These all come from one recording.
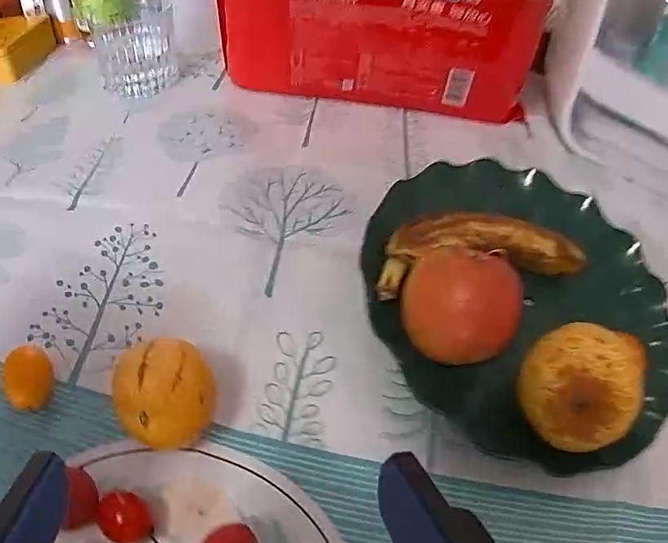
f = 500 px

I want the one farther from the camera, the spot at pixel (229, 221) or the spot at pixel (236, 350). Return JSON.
{"estimate": "spot at pixel (229, 221)"}
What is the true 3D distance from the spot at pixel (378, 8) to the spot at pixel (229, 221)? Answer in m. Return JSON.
{"estimate_m": 0.211}
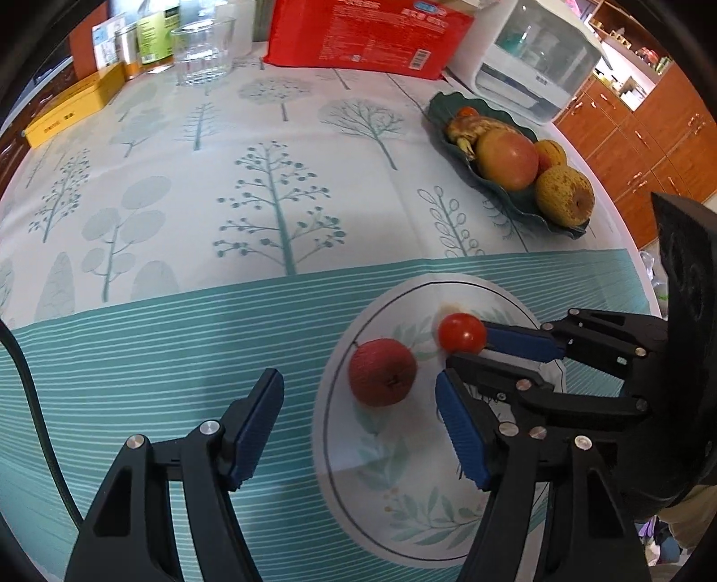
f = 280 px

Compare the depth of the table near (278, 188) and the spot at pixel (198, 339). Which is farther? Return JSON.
{"estimate": "table near (278, 188)"}
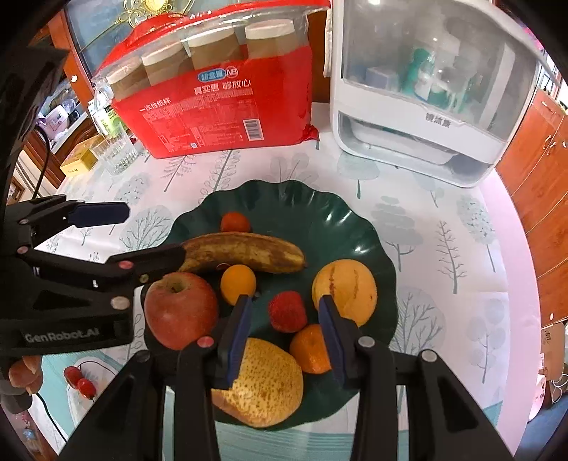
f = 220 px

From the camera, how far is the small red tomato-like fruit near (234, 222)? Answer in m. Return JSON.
{"estimate_m": 0.205}
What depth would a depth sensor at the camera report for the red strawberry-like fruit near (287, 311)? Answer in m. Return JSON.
{"estimate_m": 0.155}
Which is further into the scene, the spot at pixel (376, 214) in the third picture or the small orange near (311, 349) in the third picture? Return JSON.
{"estimate": "spot at pixel (376, 214) in the third picture"}
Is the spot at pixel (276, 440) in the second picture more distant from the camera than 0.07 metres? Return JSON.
{"estimate": true}
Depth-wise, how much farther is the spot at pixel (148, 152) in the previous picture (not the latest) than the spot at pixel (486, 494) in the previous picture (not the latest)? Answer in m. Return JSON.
{"estimate_m": 0.032}
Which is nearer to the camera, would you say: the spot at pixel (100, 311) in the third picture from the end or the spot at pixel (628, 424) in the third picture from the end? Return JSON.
{"estimate": "spot at pixel (628, 424) in the third picture from the end"}
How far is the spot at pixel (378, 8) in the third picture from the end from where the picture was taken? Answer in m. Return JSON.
{"estimate_m": 0.362}
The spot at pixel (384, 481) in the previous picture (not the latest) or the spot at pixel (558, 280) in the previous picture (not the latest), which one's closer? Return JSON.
{"estimate": "spot at pixel (384, 481) in the previous picture (not the latest)"}
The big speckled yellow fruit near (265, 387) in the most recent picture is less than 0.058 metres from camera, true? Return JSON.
{"estimate": false}
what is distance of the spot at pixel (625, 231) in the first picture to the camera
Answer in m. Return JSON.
{"estimate_m": 0.346}
